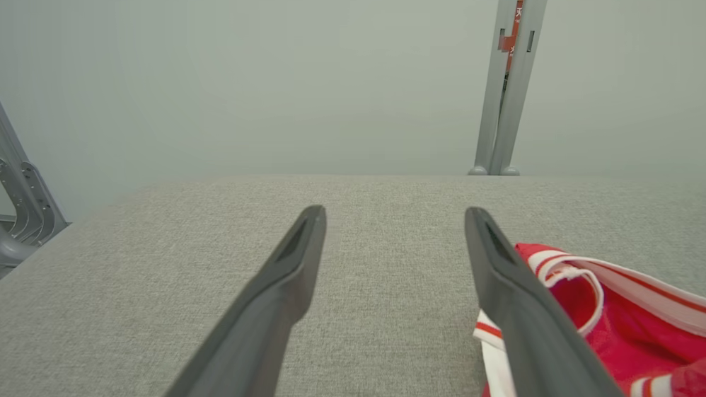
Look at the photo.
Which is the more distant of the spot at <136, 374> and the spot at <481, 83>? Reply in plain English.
I think the spot at <481, 83>.

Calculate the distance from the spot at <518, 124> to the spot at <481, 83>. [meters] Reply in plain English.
Around 0.115 m.

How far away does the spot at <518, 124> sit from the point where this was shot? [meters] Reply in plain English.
Roughly 0.647 m.

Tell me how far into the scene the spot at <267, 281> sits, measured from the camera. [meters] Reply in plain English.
About 0.078 m.

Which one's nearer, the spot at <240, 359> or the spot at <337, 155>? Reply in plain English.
The spot at <240, 359> is closest.

